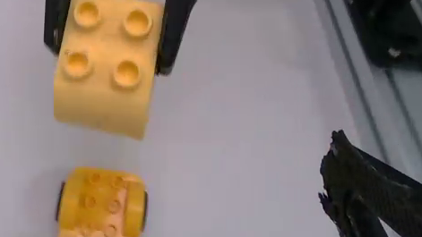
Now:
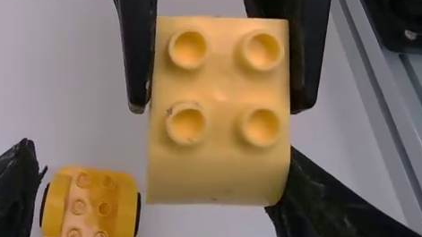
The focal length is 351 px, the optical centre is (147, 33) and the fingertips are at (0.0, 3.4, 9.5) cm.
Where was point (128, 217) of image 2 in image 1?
[136, 213]
